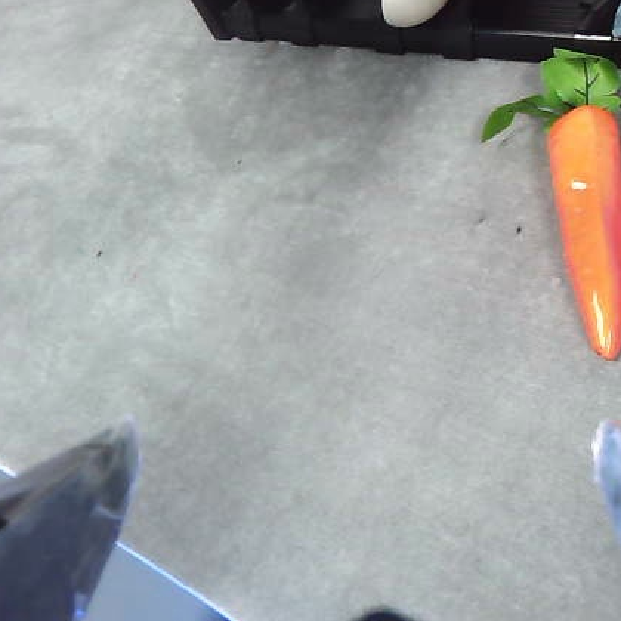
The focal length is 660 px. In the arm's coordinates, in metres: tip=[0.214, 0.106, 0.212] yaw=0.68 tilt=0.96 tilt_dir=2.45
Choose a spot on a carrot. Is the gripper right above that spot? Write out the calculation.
Carrot: pixel (578, 102)
Where the gripper would land: (489, 603)
Gap right in the picture ≈ 0.077 m
Gap up in the picture ≈ 0.254 m
Picture right, in the arm's axes = (cos(yaw), sin(yaw)) = (cos(0.68), sin(0.68)) = (0.778, 0.629)
Picture up, in the arm's axes = (-sin(yaw), cos(yaw)) = (-0.629, 0.778)
Move = gap right · picture right + gap up · picture up = 0.077 · (0.778, 0.629) + 0.254 · (-0.629, 0.778) = (-0.100, 0.246) m
New position = tip + move = (0.214, 0.106) + (-0.100, 0.246) = (0.114, 0.352) m
Length of the move = √((-0.100)² + 0.246²) = 0.266 m
Lined up (within 0.02 m)? 0.266 ≥ 0.02, so no
